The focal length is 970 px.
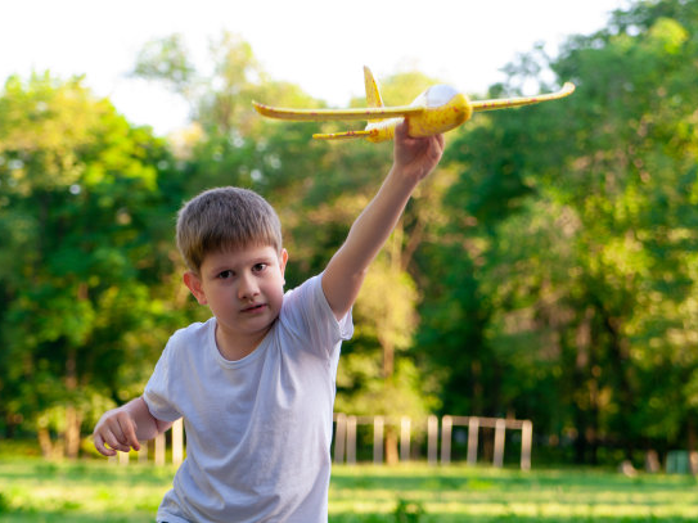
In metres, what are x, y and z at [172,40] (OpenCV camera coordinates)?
(-7.44, -9.34, 41.18)

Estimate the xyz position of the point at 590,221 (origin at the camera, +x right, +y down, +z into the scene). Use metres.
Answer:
(6.91, -1.14, 27.76)

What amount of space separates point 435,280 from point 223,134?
953 centimetres

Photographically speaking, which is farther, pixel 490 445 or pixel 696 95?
pixel 490 445

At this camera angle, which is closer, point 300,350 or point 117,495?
point 300,350

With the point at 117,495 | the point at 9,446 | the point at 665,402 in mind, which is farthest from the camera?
the point at 9,446

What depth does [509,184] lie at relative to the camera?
3062 cm

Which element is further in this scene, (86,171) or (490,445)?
(490,445)

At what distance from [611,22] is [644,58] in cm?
557

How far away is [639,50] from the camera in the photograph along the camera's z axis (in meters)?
25.7

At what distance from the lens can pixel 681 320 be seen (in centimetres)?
2304

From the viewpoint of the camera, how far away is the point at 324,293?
2.84m

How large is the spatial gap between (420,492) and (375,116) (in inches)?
412

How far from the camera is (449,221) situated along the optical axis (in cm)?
3257

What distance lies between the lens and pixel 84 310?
30514 mm

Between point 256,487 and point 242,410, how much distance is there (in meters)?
0.23

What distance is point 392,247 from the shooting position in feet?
107

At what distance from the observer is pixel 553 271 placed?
26.9 meters

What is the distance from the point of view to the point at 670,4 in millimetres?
29290

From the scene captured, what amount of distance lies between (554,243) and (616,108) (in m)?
3.93

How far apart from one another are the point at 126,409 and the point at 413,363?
32.2m

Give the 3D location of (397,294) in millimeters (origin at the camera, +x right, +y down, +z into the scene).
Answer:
(1557, 1065, 31005)

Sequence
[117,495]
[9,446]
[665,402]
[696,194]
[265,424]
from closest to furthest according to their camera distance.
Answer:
1. [265,424]
2. [117,495]
3. [696,194]
4. [665,402]
5. [9,446]
